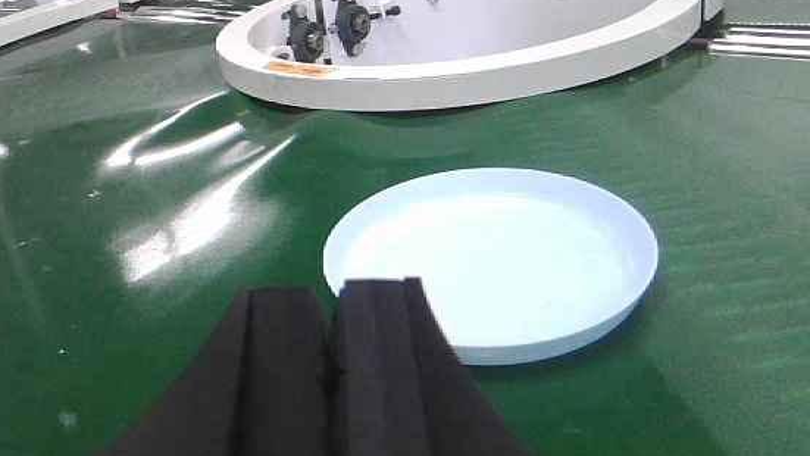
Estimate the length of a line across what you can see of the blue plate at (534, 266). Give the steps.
True size ≈ 17.9 cm
Endpoints: (324, 266), (657, 266)
Size in pixels = 657 - 324 = 333 px
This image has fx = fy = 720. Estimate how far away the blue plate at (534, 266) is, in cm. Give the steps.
Distance from the camera = focal length * true size / size in pixels = 720 * 17.9 / 333 = 38.7 cm
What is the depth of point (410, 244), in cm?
45.3
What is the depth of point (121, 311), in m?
0.444
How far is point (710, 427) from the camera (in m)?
0.300
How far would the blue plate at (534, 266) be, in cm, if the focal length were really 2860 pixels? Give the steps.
Distance from the camera = focal length * true size / size in pixels = 2860 * 17.9 / 333 = 153.7 cm
